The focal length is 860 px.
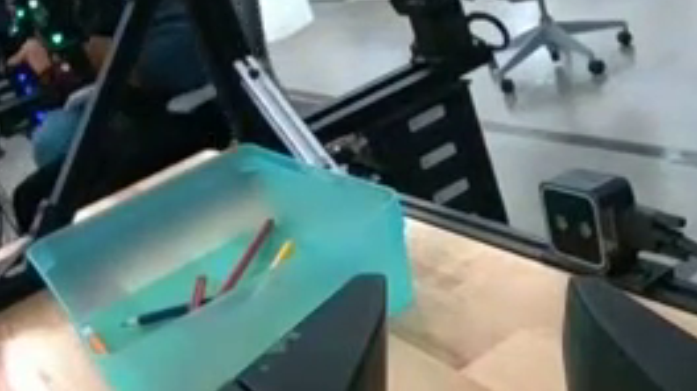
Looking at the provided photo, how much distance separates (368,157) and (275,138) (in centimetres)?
12.0

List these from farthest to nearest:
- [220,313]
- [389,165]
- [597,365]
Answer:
[389,165] > [220,313] > [597,365]

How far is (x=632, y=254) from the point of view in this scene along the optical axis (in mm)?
442

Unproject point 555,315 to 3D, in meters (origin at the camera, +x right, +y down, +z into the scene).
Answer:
(0.110, 0.063, 0.446)

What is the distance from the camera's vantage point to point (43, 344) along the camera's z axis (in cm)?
64.6

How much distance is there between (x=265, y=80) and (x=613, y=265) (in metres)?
0.441

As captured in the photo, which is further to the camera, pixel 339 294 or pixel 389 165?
pixel 389 165

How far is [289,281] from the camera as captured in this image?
18.13 inches

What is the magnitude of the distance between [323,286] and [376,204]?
0.072 m

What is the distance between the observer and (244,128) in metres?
0.815

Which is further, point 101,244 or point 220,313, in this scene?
point 101,244

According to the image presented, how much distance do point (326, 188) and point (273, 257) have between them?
0.091 meters

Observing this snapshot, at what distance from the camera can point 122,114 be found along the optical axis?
2.785 ft

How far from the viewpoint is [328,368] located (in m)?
0.078

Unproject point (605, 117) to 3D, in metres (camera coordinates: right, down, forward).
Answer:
(0.948, -0.286, 3.072)

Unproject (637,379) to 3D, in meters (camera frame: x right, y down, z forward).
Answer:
(0.027, 0.017, 0.078)

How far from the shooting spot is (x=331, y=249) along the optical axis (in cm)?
47.1

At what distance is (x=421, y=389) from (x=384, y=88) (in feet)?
1.704

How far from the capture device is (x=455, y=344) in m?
0.456

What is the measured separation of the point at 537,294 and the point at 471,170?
47.1cm

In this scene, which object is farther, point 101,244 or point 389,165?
point 389,165

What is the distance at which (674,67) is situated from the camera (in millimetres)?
3273

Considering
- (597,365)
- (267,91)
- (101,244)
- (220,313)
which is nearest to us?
(597,365)
